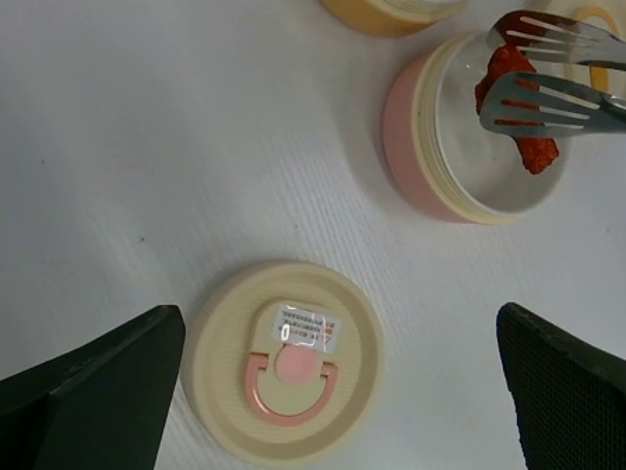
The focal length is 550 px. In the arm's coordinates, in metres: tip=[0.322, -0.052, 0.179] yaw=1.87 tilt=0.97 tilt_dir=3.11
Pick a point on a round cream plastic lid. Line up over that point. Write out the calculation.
Round cream plastic lid: pixel (282, 360)
Going straight down, the gripper lands at: (212, 291)
Error right in the picture ≈ 0.037 m
Error up in the picture ≈ -0.037 m
Picture right, in the arm's axes = (cos(yaw), sin(yaw)) = (cos(1.87), sin(1.87)) = (-0.295, 0.956)
Picture up, in the arm's axes = (-sin(yaw), cos(yaw)) = (-0.956, -0.295)
Move = error right × picture right + error up × picture up = 0.037 × (-0.295, 0.956) + (-0.037) × (-0.956, -0.295) = (0.024, 0.046) m
Target = tip + move = (0.322, -0.052) + (0.024, 0.046) = (0.346, -0.006) m
Length of the move = √(0.024² + 0.046²) = 0.052 m
Lined up before moving (within 0.02 m)? 0.052 ≥ 0.02, so no
